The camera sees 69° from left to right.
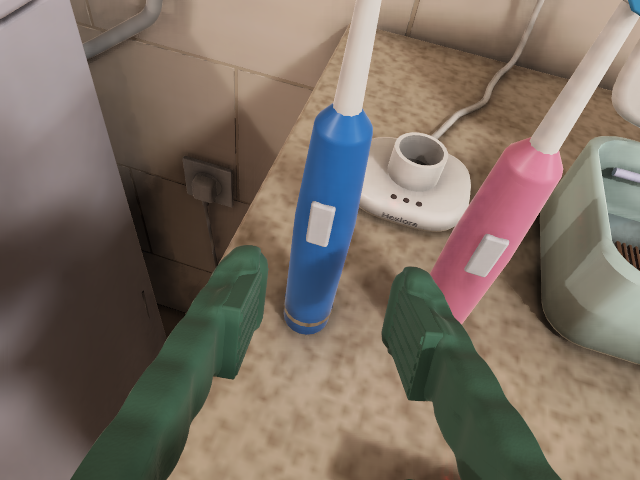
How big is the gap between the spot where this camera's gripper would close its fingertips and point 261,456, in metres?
0.104

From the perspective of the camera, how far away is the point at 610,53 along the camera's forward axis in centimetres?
13.5

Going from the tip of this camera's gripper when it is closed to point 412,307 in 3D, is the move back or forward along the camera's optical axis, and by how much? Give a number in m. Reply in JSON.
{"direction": "back", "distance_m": 0.024}

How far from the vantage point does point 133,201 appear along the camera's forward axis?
2.909ft

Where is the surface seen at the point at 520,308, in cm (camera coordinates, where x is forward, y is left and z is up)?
(30.2, -12.9, -4.4)

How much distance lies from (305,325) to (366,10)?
0.560 feet

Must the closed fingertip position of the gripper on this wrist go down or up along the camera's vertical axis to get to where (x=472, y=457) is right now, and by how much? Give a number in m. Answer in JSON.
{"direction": "down", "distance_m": 0.029}

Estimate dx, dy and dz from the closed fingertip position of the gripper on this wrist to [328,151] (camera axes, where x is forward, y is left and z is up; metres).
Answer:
(-0.007, -0.001, 0.053)

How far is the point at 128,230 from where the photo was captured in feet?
2.436

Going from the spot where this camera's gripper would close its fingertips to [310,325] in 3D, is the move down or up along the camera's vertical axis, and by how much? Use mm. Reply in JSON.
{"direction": "down", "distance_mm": 26}

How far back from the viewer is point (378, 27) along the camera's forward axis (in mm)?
515

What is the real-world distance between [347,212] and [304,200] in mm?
18

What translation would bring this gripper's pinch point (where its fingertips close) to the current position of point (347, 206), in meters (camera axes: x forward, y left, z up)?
(0.014, -0.009, 0.035)

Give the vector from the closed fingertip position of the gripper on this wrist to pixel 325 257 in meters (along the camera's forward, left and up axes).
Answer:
(0.036, 0.000, 0.014)

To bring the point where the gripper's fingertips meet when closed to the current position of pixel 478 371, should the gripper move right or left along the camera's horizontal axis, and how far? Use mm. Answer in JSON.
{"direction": "right", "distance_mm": 40}

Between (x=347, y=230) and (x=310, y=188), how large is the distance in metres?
0.028

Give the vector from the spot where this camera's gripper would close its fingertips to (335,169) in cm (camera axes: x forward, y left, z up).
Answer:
(-0.2, -0.3, 4.8)

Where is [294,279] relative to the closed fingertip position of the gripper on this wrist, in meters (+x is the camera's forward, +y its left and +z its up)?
(0.059, 0.015, 0.002)

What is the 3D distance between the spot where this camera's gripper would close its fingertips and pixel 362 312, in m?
0.115

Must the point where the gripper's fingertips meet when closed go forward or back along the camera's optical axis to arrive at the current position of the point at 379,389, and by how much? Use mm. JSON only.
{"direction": "forward", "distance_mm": 81}
